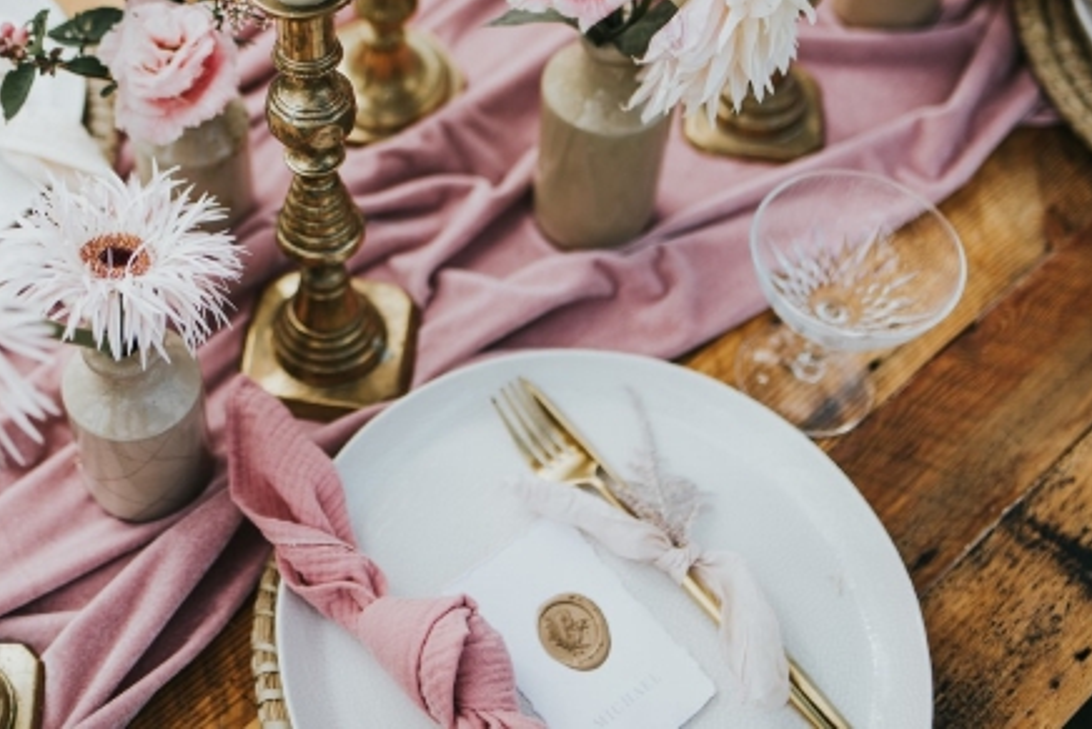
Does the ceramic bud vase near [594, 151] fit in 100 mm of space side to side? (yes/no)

yes

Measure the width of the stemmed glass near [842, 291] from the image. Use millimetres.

97 mm

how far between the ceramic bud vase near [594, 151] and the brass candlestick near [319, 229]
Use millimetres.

157 mm

